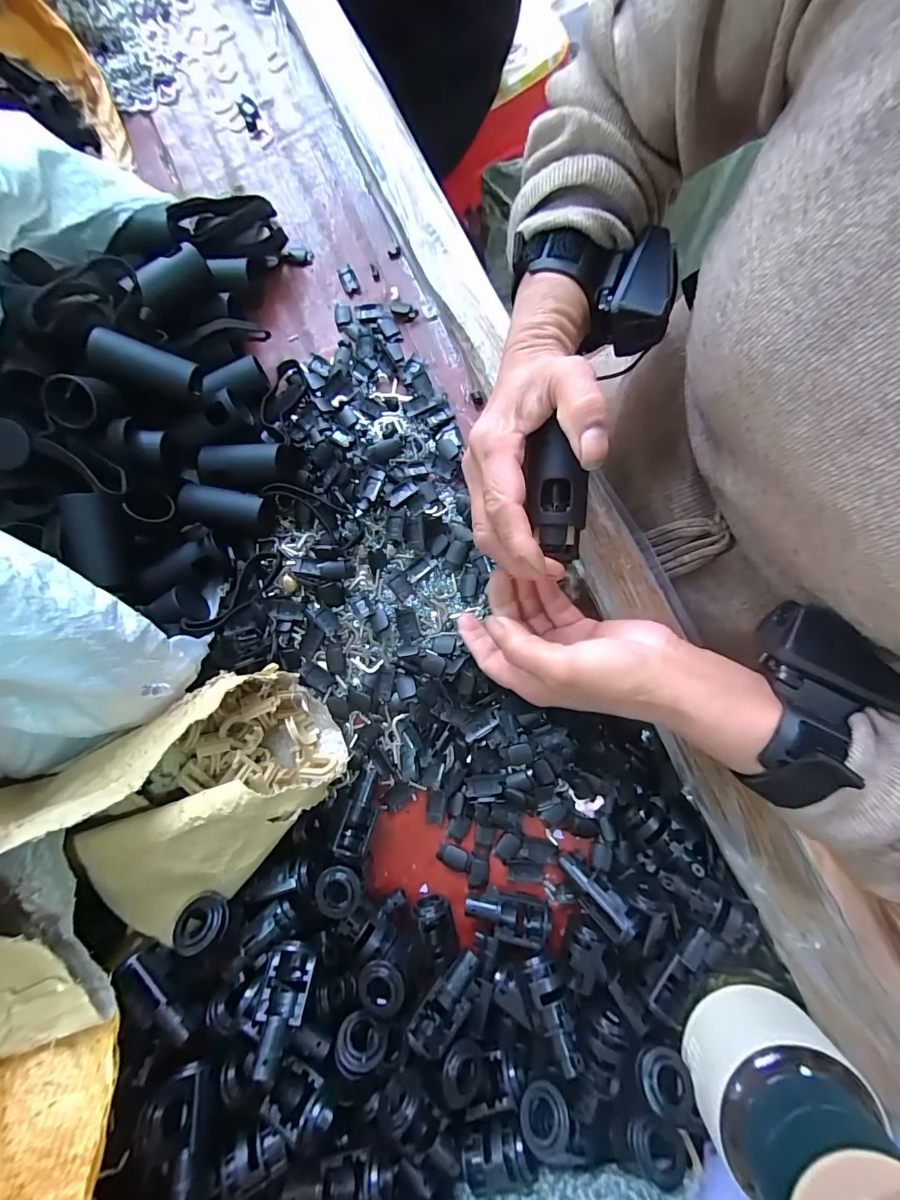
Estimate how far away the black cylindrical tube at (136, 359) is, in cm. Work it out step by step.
Edges: (85, 344), (200, 389)
True size ≈ 8.4 cm
Size in pixels = √((200 − 85)² + (389 − 344)²) = 123 px
Focal length ≈ 450 px
Distance from the camera = focal length × true size / size in pixels = 450 × 8.4 / 123 = 30.7 cm
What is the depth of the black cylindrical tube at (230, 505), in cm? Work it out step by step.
Edges: (176, 499), (271, 518)
True size ≈ 7.1 cm
Size in pixels = √((271 − 176)² + (518 − 499)²) = 97 px
Distance from the camera = focal length × true size / size in pixels = 450 × 7.1 / 97 = 32.9 cm
